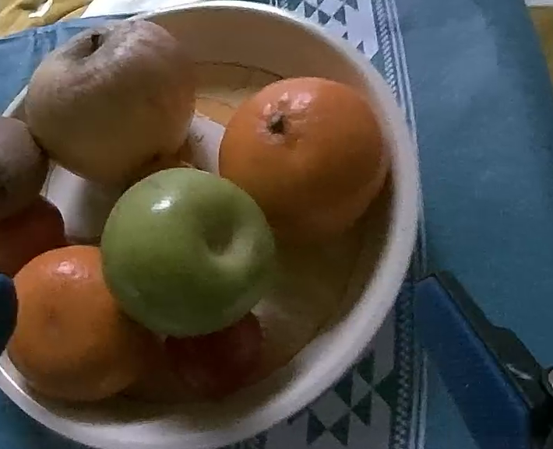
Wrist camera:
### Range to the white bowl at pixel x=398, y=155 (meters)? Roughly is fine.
Looks like 0.16 meters.

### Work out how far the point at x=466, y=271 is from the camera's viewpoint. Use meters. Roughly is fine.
Looks like 0.17 meters.

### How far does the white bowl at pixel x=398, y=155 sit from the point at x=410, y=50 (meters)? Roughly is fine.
0.08 meters

